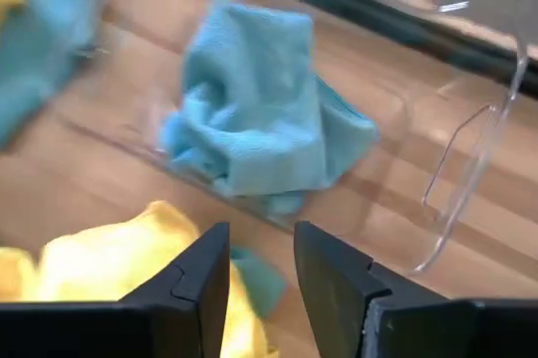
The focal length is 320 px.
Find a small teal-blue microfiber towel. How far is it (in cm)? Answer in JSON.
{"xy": [266, 133], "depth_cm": 22.9}
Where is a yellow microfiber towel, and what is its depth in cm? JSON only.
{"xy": [101, 262], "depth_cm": 23.2}
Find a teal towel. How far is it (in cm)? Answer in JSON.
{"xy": [7, 83], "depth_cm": 30.5}
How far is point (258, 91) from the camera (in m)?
0.24
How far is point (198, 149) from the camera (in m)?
0.26
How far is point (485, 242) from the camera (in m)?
0.27
